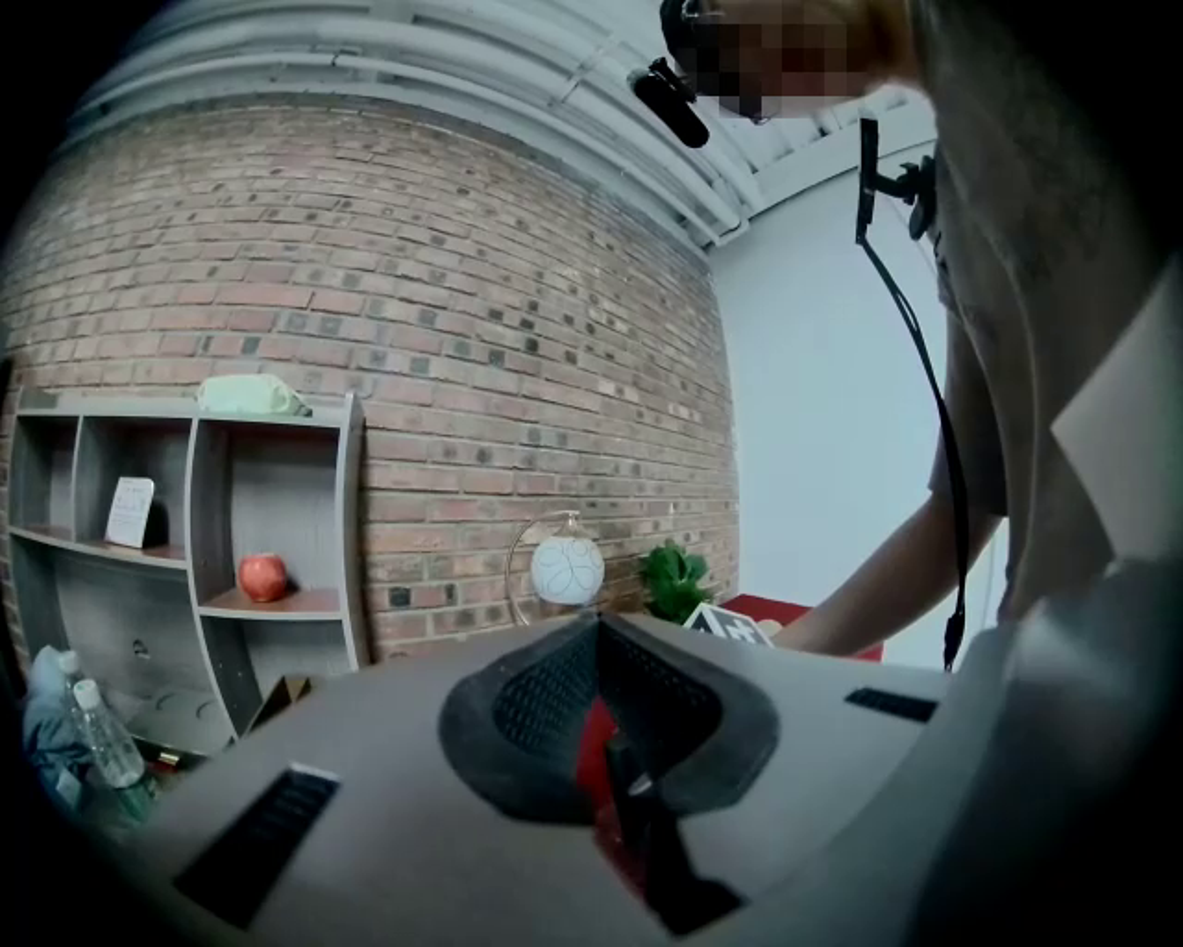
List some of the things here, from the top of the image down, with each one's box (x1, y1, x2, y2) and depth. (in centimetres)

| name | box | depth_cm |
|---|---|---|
| white round lamp | [505, 510, 604, 625] | 44.0 |
| green potted plant | [641, 540, 710, 625] | 71.7 |

